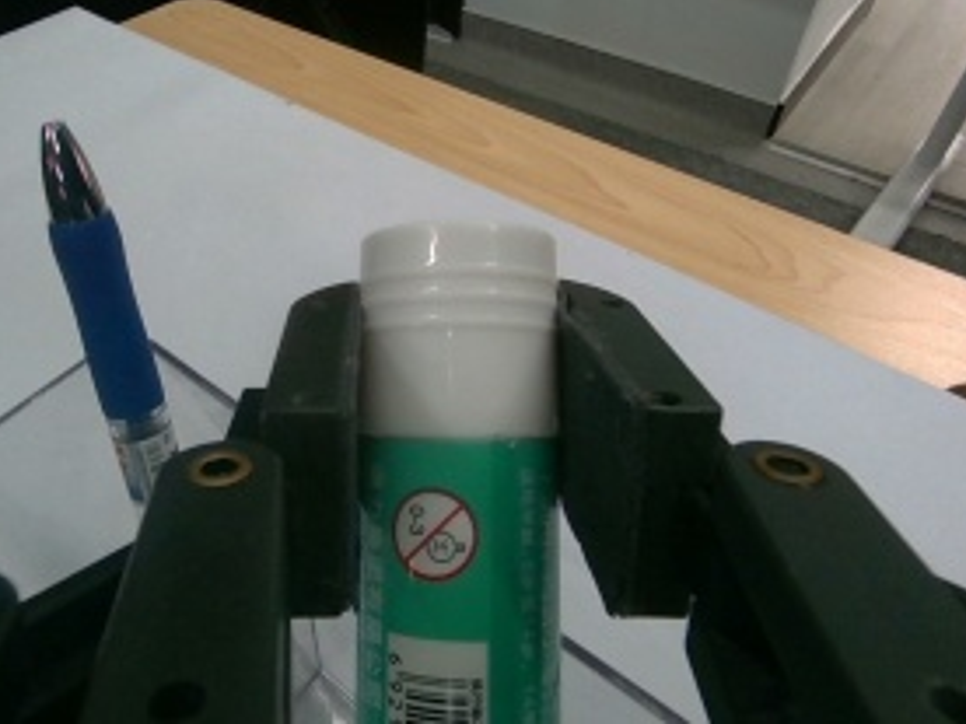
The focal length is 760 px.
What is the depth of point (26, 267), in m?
0.317
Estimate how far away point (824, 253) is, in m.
0.345
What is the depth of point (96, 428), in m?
0.257
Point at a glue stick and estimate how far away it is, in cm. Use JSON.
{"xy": [456, 596], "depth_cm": 8.0}
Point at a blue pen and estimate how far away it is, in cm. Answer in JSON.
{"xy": [82, 222], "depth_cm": 12.8}
